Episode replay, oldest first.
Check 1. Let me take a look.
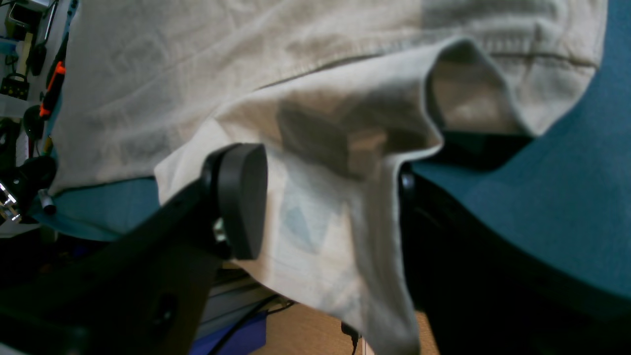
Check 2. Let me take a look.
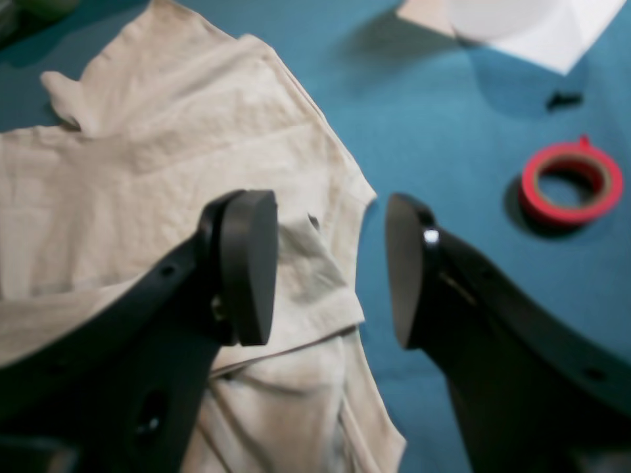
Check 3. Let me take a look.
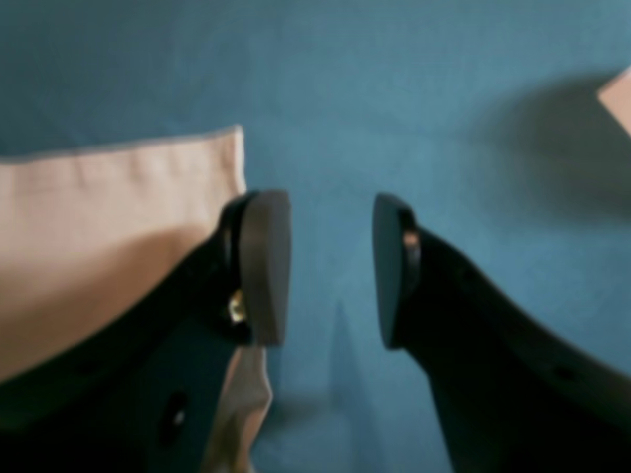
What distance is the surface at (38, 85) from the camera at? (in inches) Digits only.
7
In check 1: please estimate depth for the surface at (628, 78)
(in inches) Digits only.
3
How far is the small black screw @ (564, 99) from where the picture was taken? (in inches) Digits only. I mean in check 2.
9
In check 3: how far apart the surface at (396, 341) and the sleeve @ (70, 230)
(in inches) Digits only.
7
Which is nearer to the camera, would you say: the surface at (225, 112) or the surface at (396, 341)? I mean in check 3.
surface at (396, 341)
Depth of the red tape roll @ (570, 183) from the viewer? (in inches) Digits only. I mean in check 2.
8
